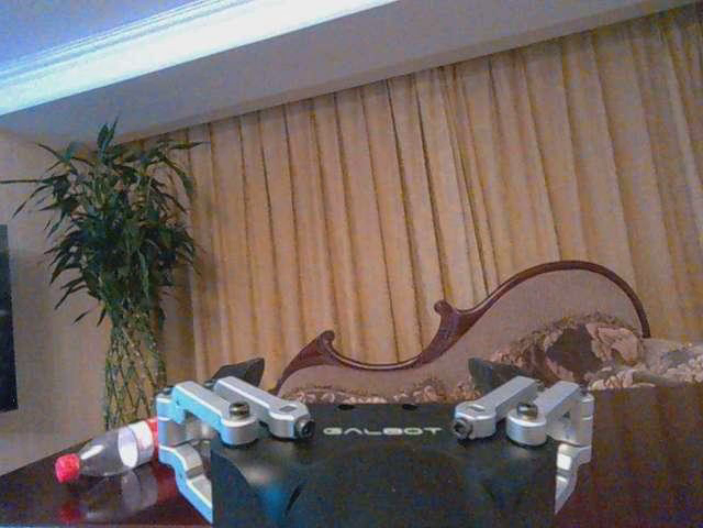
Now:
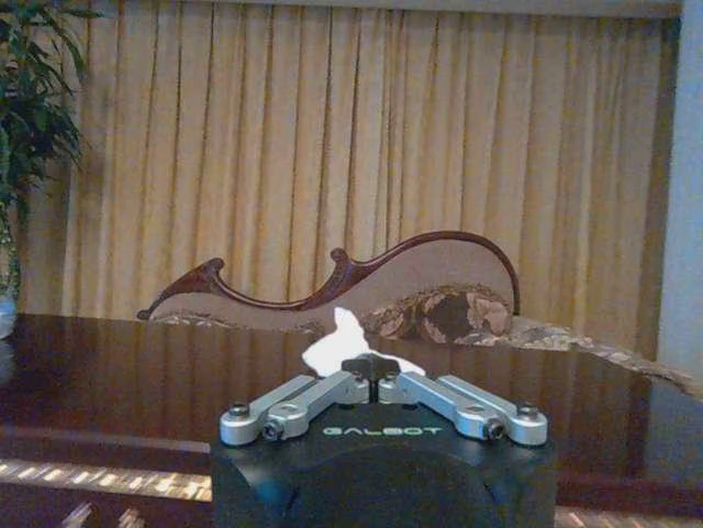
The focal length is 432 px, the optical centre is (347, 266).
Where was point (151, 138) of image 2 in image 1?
[250, 231]
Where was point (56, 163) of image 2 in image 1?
[180, 271]
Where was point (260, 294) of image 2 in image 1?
[372, 357]
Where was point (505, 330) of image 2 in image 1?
[640, 357]
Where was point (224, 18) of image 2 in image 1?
[295, 115]
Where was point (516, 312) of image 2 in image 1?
[647, 335]
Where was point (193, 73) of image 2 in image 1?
[277, 167]
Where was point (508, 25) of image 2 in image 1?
[562, 48]
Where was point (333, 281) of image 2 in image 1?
[441, 333]
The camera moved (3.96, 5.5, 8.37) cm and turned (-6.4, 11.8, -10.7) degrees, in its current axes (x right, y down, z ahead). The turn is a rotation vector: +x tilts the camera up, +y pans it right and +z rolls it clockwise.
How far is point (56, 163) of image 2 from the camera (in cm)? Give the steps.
Match in image 1: (180, 271)
Lens distortion: small
With the camera's turn undone = (180, 271) rotated by (6.4, -11.8, 10.7) degrees = (72, 177)
Shift in x = 72 - 56 = 16 px
Pixels from centre = 72 - 347 = -275 px
Depth = (focal length · move right - pixels from centre · move ahead) / shift = (432 · 3.96 - (-275) · 8.37) / 16 = (1710.72 - (-2301.75)) / 16 = 4012.47 / 16 = 250.8 cm
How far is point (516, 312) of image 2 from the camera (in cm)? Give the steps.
Match in image 1: (647, 335)
Lens distortion: small
With the camera's turn undone = (647, 335) rotated by (6.4, -11.8, 10.7) degrees = (516, 322)
Shift in y = 322 - 312 = 10 px
Pixels from centre = 322 - 266 = 56 px
Depth = (focal length · move down - pixels from centre · move ahead) / shift = (432 · 5.5 - 56 · 8.37) / 10 = (2376 - 468.72) / 10 = 1907.28 / 10 = 190.7 cm
